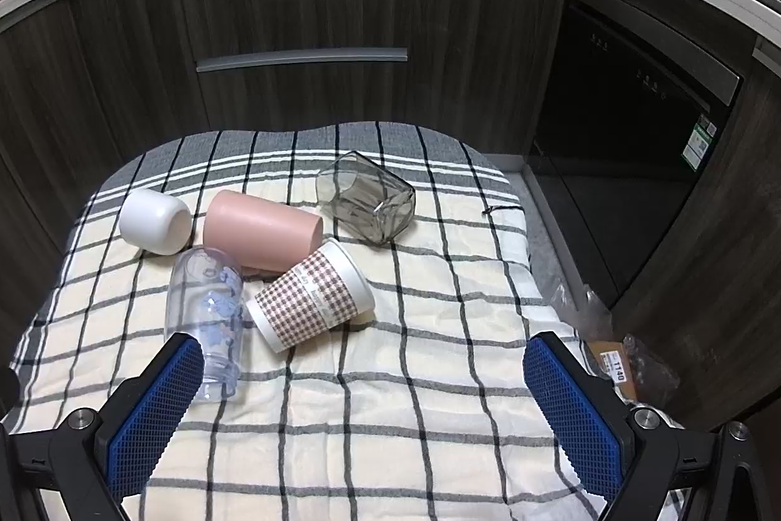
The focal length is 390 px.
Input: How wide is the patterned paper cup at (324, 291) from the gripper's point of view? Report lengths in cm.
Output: 5.8 cm
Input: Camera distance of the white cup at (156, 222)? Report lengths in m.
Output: 0.361 m
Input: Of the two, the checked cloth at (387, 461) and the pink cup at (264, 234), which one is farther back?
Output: The pink cup
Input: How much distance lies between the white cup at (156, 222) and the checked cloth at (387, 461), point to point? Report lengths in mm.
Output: 314 mm
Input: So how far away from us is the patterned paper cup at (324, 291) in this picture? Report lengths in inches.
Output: 11.9 in
